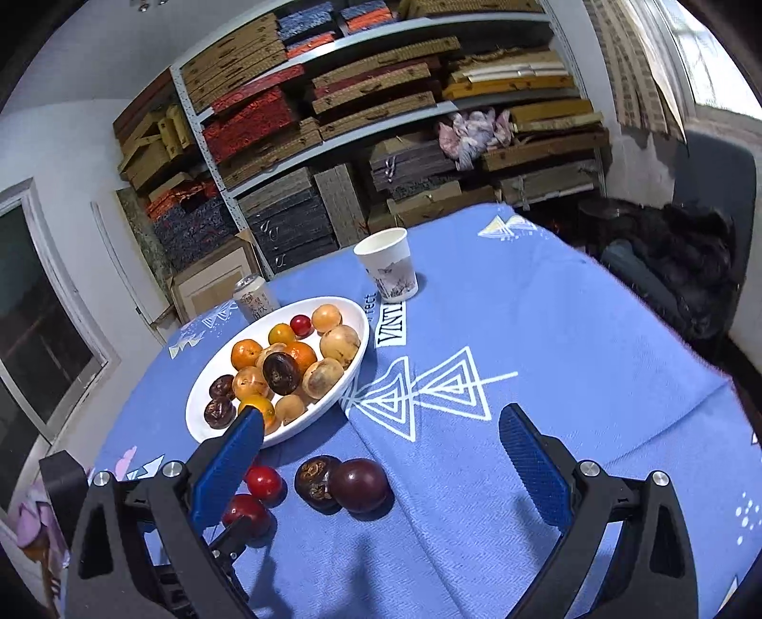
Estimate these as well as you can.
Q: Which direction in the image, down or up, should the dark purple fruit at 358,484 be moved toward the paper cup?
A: Up
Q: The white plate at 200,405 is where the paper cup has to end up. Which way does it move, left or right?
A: Left
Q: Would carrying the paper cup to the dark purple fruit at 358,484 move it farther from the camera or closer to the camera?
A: Closer
